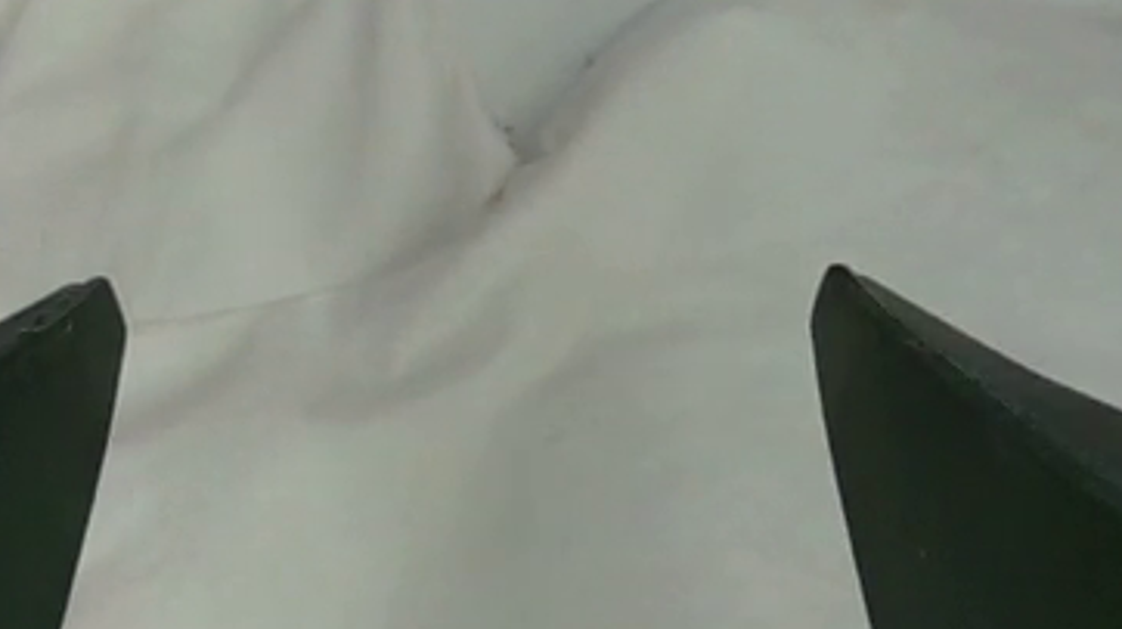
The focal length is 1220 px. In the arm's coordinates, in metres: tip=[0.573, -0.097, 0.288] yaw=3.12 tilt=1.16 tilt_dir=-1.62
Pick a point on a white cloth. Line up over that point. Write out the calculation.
White cloth: pixel (466, 584)
Where the gripper would land: (410, 435)
Error right in the picture ≈ 0.019 m
Error up in the picture ≈ -0.049 m
Picture right, in the arm's axes = (cos(yaw), sin(yaw)) = (cos(3.12), sin(3.12)) = (-1.000, 0.022)
Picture up, in the arm's axes = (-sin(yaw), cos(yaw)) = (-0.022, -1.000)
Move = error right × picture right + error up × picture up = 0.019 × (-1.000, 0.022) + (-0.049) × (-0.022, -1.000) = (-0.018, 0.049) m
New position = tip + move = (0.573, -0.097) + (-0.018, 0.049) = (0.555, -0.048) m
Distance to move = √((-0.018)² + 0.049²) = 0.052 m
Already lined up (within 0.02 m)? 0.052 ≥ 0.02, so no
